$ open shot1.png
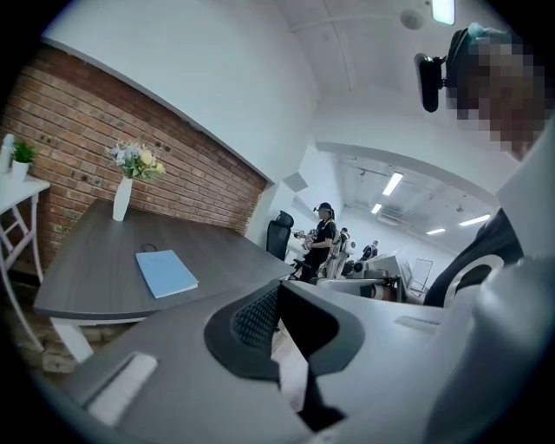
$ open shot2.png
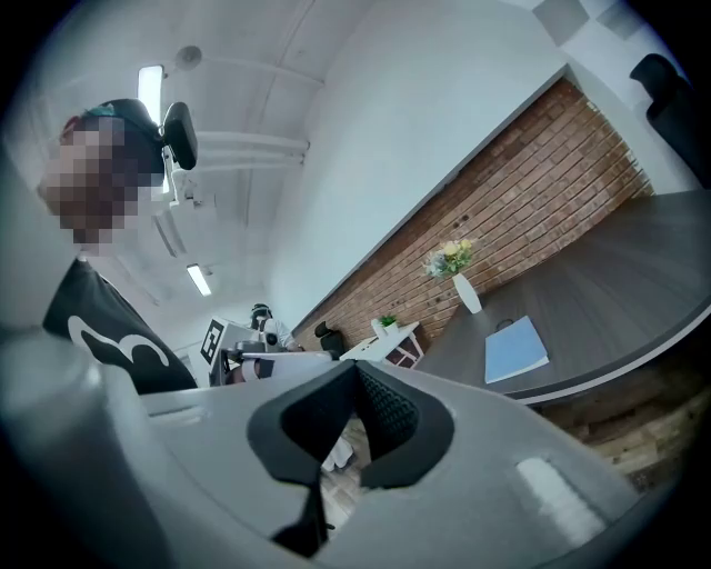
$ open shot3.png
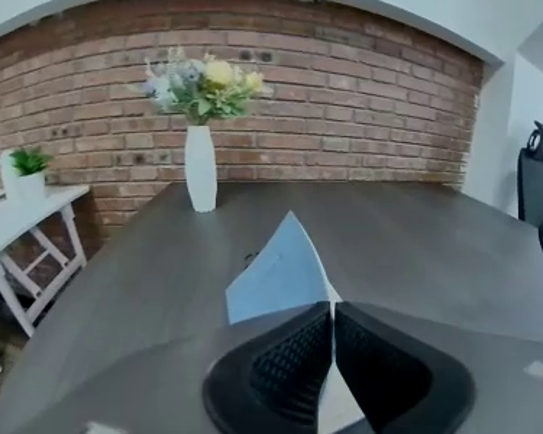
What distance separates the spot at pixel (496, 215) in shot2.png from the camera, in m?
0.7 m
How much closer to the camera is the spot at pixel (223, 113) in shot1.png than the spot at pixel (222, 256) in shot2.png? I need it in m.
1.9 m
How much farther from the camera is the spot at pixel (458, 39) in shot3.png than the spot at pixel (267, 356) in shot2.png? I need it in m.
0.3 m
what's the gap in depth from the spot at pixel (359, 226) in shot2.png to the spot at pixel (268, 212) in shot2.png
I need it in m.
1.1 m
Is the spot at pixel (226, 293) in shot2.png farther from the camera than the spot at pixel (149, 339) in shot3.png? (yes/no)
Yes
